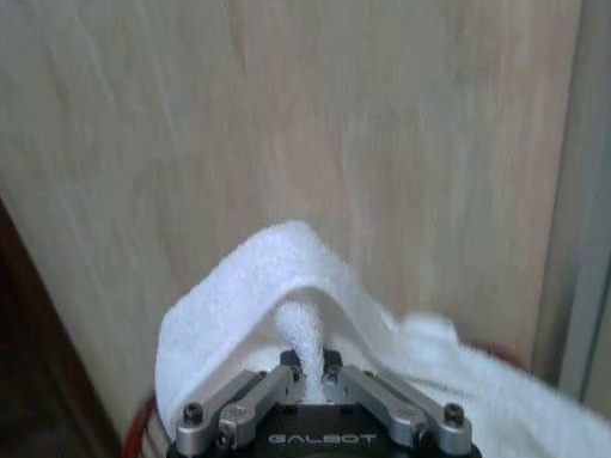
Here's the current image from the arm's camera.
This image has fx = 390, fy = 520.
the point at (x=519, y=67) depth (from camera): 12.0 inches
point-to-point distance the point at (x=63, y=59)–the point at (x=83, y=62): 0.6 inches
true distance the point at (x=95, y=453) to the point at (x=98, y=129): 12.7 inches
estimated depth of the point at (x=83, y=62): 11.8 inches
